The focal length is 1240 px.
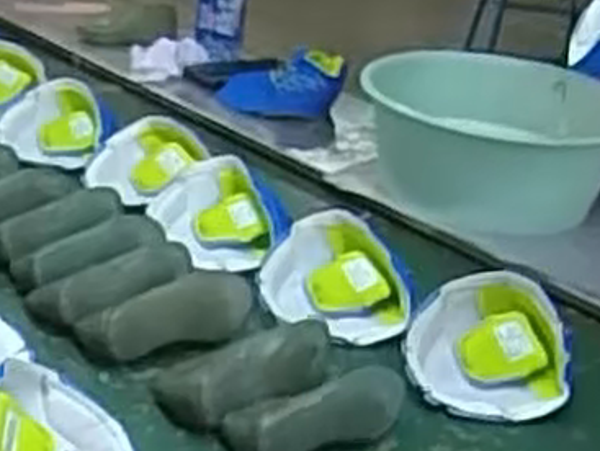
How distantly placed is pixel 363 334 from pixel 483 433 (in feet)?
0.540

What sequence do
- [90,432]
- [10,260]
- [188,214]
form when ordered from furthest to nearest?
[188,214] > [10,260] > [90,432]

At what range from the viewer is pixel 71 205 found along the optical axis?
124.6cm

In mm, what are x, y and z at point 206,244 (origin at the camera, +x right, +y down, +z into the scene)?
(-96, 19, 1275)

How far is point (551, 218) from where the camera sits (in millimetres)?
1409

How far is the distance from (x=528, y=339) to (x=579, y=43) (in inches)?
17.49

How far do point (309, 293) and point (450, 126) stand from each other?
35.2 cm

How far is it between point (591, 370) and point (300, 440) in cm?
34.2

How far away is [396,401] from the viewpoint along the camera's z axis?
0.991m

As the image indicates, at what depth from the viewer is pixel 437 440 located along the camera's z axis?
1.021 meters

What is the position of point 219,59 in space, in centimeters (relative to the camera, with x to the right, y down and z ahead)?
(-12.5, -25.6, 194.1)

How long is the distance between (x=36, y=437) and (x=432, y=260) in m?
0.651

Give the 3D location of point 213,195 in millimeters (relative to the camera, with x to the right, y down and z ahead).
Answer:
(-93, -32, 1334)

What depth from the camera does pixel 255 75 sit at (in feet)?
5.775

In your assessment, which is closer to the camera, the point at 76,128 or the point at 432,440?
the point at 432,440

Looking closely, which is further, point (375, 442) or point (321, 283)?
point (321, 283)

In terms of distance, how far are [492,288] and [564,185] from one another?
1.077 ft

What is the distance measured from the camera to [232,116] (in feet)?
5.587

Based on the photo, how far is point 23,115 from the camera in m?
1.503

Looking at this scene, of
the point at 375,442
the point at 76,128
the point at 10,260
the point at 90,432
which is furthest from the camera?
the point at 76,128

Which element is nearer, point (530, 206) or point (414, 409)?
point (414, 409)

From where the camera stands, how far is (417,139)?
144.7 cm

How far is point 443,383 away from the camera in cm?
108.8
